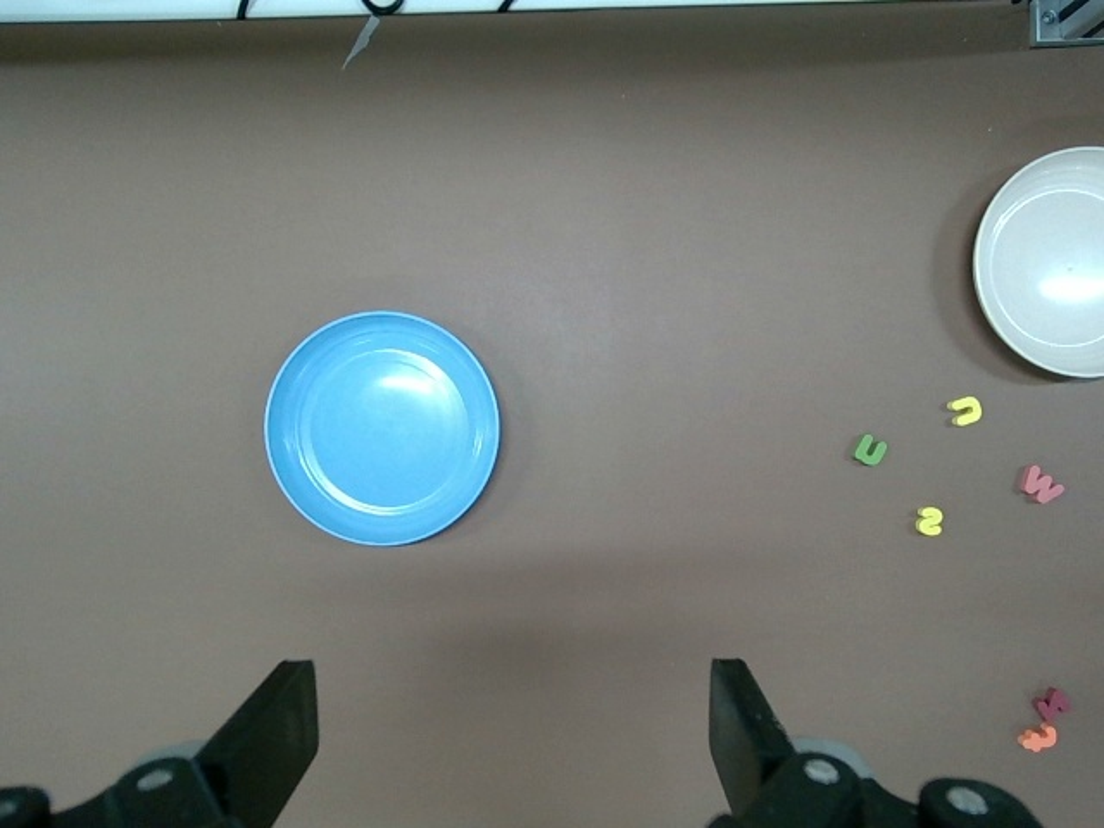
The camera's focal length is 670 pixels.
Q1. Not the length, the width: how wide is the blue plate, in cm?
A1. 19.6 cm

